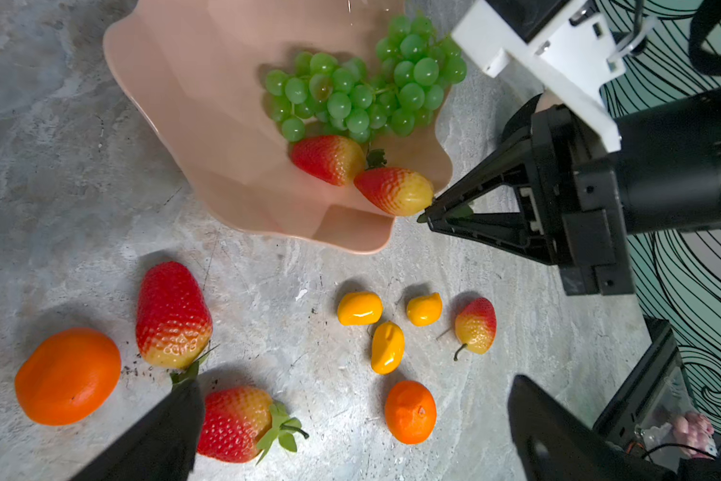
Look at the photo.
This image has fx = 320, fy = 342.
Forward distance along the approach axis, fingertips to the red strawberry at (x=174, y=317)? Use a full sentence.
Looking down the gripper's axis, the fingertips are behind the red strawberry at (x=174, y=317) by 3.1 inches.
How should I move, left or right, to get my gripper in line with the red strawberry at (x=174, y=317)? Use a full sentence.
Horizontally, the red strawberry at (x=174, y=317) is offset from the gripper to the left.
